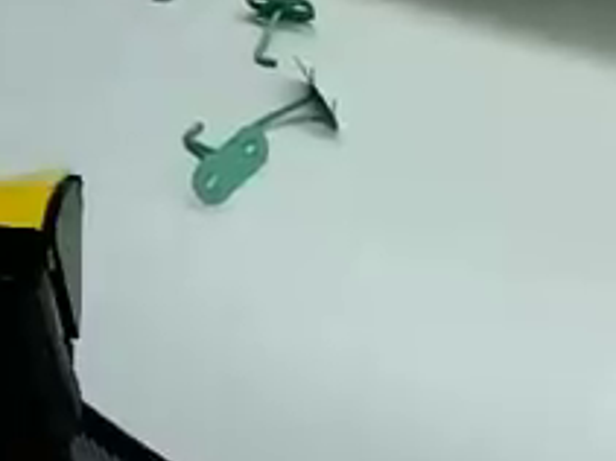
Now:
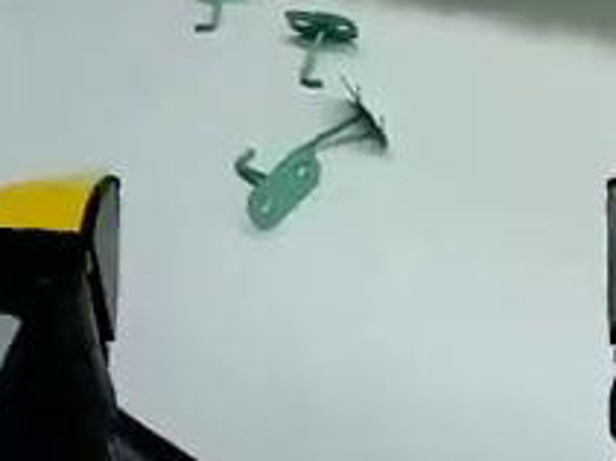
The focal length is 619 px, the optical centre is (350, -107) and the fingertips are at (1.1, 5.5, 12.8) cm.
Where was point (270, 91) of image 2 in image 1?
[223, 68]
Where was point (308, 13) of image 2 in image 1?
out of view
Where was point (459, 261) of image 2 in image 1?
[407, 252]
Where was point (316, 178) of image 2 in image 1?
[264, 157]
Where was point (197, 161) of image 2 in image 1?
[146, 132]
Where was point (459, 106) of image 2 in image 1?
[413, 97]
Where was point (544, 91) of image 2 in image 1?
[499, 89]
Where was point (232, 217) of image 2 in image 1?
[177, 190]
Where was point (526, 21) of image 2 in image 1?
[484, 19]
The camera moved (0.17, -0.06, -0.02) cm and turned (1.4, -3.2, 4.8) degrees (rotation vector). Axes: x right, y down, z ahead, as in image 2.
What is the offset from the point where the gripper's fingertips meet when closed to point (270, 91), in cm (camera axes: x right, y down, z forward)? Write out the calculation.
In image 1: (223, 68)
Lens distortion: small
Corrected for the turn = (223, 68) rotated by (-1.4, 3.2, -4.8) degrees = (273, 91)
Shift in x = 273 - 270 = 3 px, too small to triangulate
Depth: about 33.4 cm
Right of the camera: about -4.5 cm
Down from the camera: about 11.2 cm
Offset = (right, down, depth) - fingertips = (-4.5, 11.2, 33.4) - (1.1, 5.5, 12.8) = (-5.6, 5.7, 20.6) cm
Is that point where the fingertips would close? no
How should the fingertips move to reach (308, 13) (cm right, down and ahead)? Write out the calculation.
In image 1: out of view, so can't triangulate
Depth: about 36.2 cm
Right of the camera = (x - centre x) * depth / focal length = (308 - 350) * 36.2 / 619 = -2.5 cm
Down from the camera = (y - centre y) * depth / focal length = (13 - (-107)) * 36.2 / 619 = 7.0 cm
Offset = (right, down, depth) - fingertips = (-2.5, 7.0, 36.2) - (1.1, 5.5, 12.8) = (-3.6, 1.5, 23.4) cm
Is that point where the fingertips would close? no
